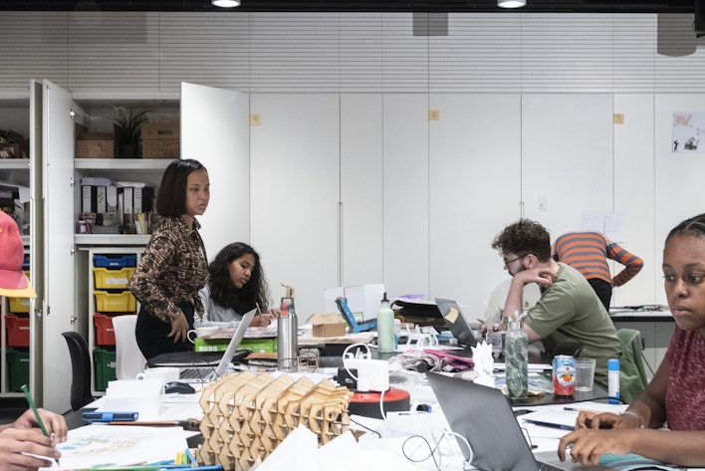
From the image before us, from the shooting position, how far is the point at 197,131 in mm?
6628

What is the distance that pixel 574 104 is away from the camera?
7067 mm

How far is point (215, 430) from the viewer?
87.5 inches

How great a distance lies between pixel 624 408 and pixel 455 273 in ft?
14.3

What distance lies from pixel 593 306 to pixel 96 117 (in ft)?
16.7

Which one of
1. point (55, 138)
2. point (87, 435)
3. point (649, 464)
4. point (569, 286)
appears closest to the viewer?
point (649, 464)

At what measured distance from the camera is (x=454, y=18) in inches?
280

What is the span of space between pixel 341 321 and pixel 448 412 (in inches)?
101

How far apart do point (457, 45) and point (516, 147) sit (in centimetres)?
101

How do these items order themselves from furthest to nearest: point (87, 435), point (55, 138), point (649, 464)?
1. point (55, 138)
2. point (87, 435)
3. point (649, 464)

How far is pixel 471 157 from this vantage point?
7.15 m

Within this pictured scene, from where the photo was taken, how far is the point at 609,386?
3116 mm

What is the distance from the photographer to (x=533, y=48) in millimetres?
7069

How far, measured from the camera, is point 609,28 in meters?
7.01

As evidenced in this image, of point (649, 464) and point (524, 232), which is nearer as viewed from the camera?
point (649, 464)

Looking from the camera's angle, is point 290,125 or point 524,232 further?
point 290,125

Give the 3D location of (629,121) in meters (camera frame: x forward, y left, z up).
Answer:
(7.05, -2.37, 0.97)

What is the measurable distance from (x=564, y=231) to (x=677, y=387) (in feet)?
15.5

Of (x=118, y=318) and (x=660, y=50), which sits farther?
(x=660, y=50)

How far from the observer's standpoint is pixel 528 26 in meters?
7.05

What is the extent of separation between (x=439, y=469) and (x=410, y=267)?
5070 mm

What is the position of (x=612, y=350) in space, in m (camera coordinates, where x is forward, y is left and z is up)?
(4.00, -1.24, -0.54)

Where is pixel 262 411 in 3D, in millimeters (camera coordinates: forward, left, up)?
(2179, 221, -437)
